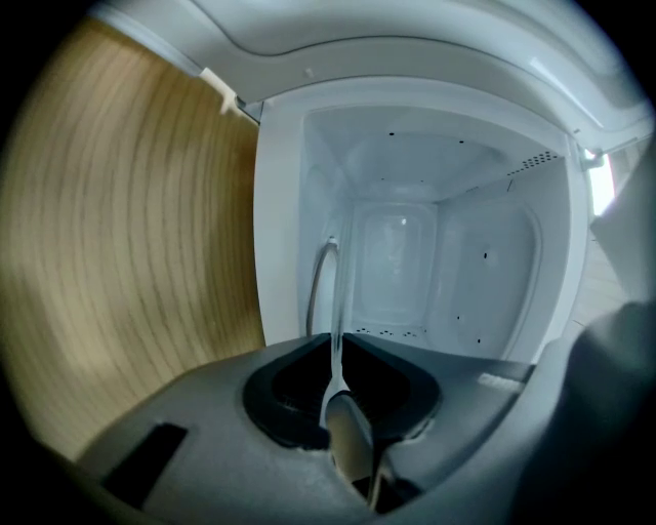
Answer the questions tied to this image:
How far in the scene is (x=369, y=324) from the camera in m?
0.32

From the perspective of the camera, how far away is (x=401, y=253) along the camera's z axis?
0.30m

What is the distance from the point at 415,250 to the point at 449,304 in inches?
4.78

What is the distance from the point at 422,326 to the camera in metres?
0.30

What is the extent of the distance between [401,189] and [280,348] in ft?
0.82

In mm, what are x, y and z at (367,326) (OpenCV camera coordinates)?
(80, 147, 318)

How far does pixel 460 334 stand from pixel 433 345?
0.267ft

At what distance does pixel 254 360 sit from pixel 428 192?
11.36 inches

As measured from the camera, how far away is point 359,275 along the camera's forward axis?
32.4cm

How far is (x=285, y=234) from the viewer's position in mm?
93

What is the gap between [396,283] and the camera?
0.31m

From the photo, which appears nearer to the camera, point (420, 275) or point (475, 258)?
point (475, 258)

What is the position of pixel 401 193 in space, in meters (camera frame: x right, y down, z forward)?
(0.115, -0.108, 0.229)

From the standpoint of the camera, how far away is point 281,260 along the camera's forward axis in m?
0.10

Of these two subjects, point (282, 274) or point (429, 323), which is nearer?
point (282, 274)

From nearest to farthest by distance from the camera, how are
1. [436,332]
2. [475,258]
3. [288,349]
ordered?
[288,349]
[475,258]
[436,332]

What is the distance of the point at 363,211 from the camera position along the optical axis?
295mm
